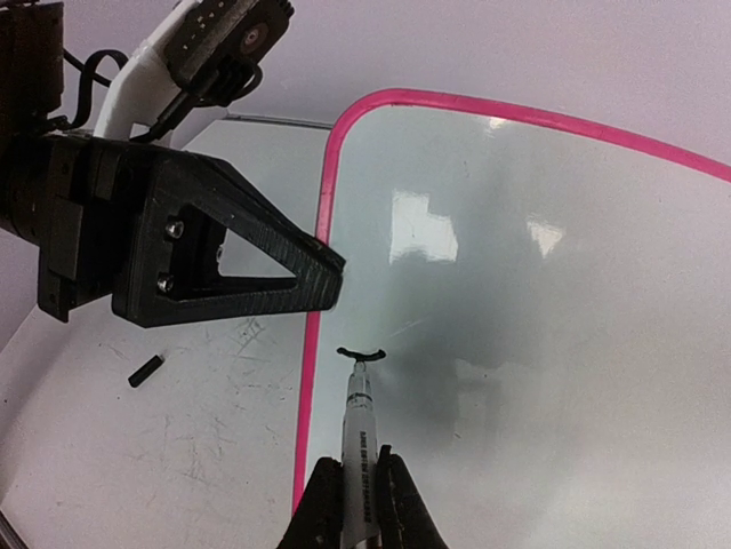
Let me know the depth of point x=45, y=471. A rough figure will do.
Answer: about 29 cm
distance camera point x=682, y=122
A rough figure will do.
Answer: about 38 cm
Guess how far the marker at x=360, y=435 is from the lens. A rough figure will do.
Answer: about 10 cm
